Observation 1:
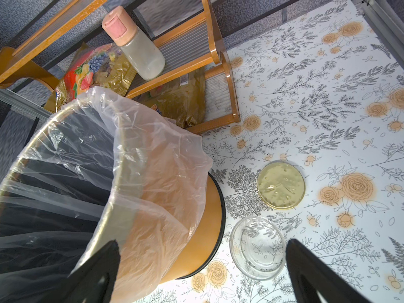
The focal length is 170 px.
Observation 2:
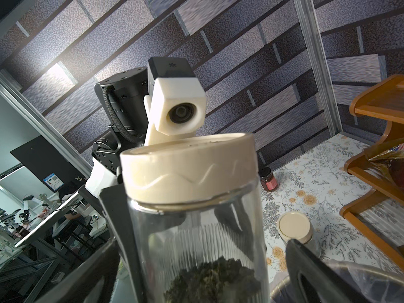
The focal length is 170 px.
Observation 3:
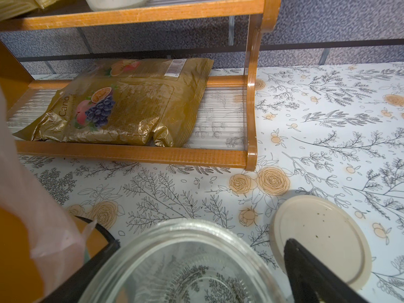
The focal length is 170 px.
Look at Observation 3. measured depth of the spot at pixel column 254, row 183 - 21.4cm
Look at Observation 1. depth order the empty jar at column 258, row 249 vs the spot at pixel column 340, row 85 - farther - The spot at pixel column 340, row 85
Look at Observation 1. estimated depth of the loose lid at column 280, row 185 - 32.2cm
